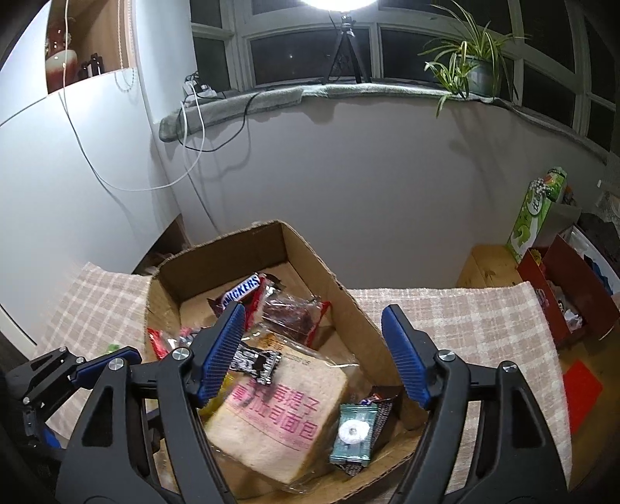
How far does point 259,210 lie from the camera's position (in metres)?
0.675

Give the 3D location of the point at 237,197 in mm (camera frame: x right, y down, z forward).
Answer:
(-212, -137, 655)

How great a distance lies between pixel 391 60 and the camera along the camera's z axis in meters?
0.900

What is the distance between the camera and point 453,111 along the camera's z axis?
0.415 meters

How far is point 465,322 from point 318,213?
0.496 meters

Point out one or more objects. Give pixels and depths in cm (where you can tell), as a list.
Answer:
- green carton (536,213)
- red-edged clear packet (291,316)
- red bin (562,286)
- teal candy (354,433): 11.7 cm
- checked cloth (465,322): 20.9 cm
- black-and-white packet (255,363): 15.9 cm

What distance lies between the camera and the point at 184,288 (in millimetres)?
257

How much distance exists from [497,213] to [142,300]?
34.10 inches

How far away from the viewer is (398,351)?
8.9 cm

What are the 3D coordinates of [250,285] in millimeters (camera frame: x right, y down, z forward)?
(-65, 44, 248)

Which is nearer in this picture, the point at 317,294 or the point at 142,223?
the point at 317,294

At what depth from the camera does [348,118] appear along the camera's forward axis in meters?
0.481

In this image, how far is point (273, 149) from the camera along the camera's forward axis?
55.4cm

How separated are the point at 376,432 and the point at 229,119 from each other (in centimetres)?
63.6

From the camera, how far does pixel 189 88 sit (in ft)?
2.009

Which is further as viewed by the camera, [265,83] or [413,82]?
[265,83]

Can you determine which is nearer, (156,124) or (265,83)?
(156,124)

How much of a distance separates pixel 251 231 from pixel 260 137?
0.371 meters
